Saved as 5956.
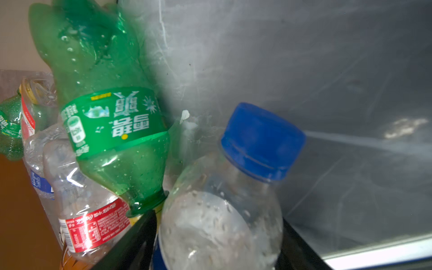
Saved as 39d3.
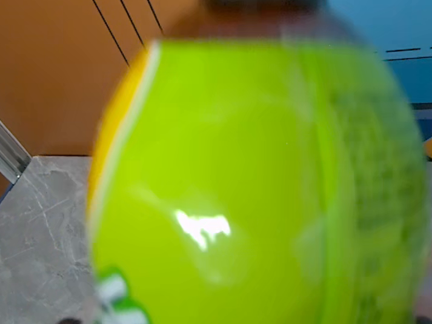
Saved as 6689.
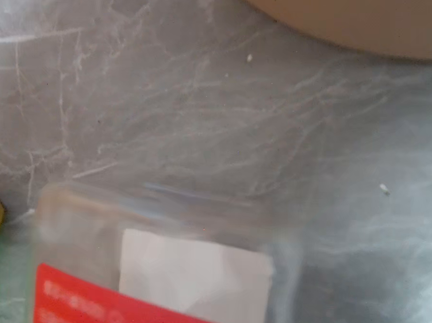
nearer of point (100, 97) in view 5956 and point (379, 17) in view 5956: point (379, 17) in view 5956
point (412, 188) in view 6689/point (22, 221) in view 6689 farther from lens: point (22, 221) in view 6689
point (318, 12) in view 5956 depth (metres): 0.071
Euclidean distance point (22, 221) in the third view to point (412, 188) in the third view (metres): 0.137
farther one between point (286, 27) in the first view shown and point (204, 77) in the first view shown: point (204, 77) in the first view shown
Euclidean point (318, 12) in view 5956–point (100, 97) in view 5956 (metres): 0.117
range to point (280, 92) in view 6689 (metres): 0.104
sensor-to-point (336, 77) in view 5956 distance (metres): 0.072
